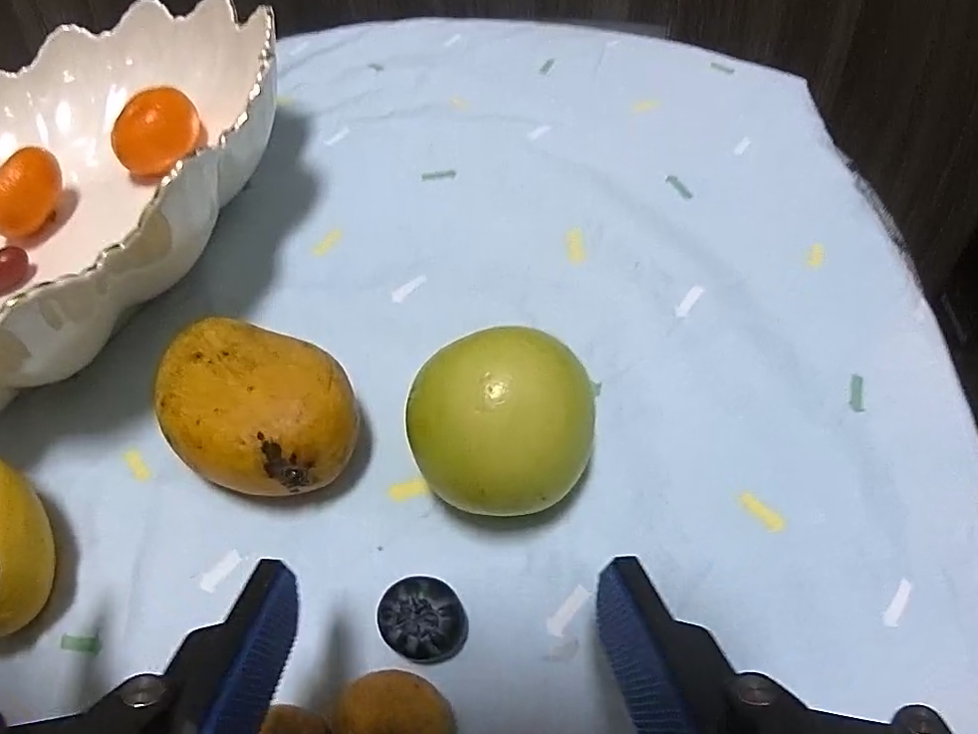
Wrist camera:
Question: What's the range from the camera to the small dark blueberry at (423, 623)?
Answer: Roughly 139 mm.

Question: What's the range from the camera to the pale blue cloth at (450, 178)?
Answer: Roughly 243 mm.

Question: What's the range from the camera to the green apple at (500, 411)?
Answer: Roughly 136 mm.

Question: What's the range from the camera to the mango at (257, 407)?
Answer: Roughly 150 mm.

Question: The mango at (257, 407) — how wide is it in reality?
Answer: Roughly 45 mm.

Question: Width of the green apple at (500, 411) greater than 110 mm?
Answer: No.

